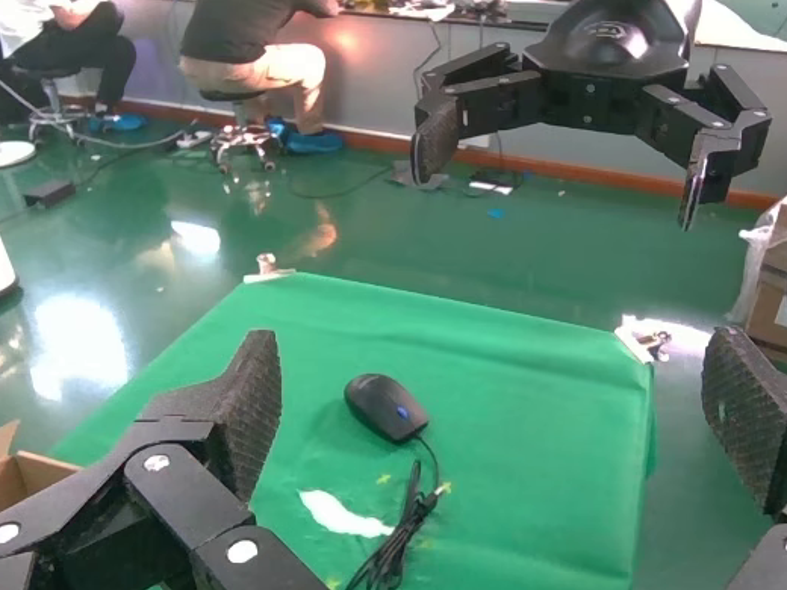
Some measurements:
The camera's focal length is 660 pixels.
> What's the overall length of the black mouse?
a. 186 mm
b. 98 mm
b.
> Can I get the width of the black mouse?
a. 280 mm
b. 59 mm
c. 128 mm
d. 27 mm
b.
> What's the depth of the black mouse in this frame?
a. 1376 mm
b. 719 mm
b.
